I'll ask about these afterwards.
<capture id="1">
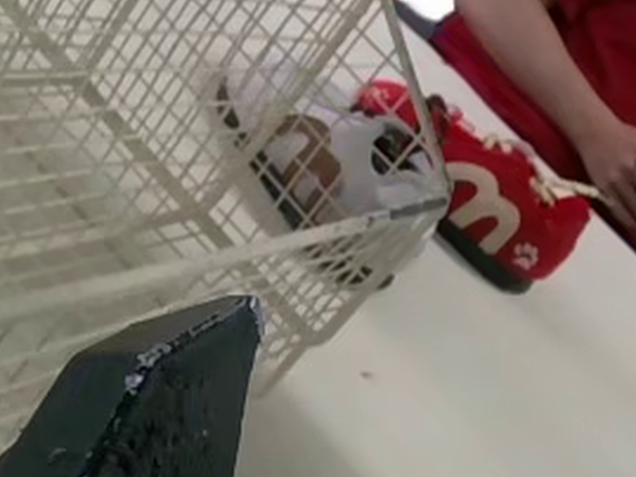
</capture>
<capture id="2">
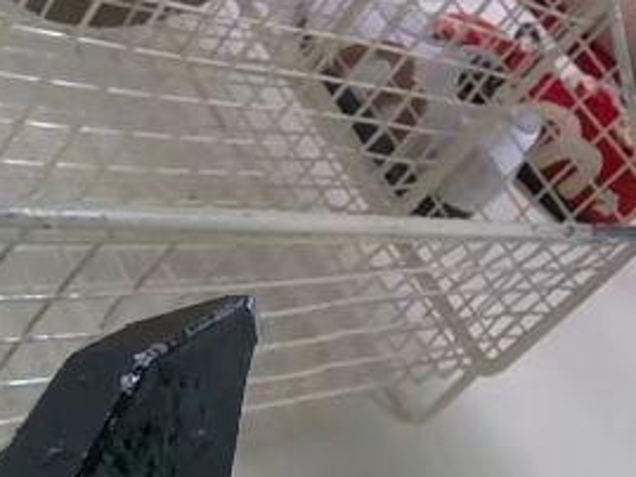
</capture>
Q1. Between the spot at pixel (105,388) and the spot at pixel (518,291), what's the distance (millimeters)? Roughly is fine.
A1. 217mm.

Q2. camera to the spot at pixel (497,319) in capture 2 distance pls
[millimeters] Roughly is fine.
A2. 305mm.

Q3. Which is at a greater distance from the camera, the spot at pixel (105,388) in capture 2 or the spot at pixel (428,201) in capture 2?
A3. The spot at pixel (428,201) in capture 2.

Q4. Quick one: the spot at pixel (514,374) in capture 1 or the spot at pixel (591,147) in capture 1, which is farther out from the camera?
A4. The spot at pixel (591,147) in capture 1.

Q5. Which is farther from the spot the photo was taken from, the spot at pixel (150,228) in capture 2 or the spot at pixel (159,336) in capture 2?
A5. The spot at pixel (150,228) in capture 2.

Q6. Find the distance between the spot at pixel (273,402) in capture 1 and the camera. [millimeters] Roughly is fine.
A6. 341mm.

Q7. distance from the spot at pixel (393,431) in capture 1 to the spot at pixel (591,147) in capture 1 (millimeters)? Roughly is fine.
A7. 707mm.

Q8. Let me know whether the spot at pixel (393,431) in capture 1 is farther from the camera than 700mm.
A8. No.

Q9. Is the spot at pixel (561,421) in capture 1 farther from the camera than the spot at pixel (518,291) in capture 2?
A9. Yes.

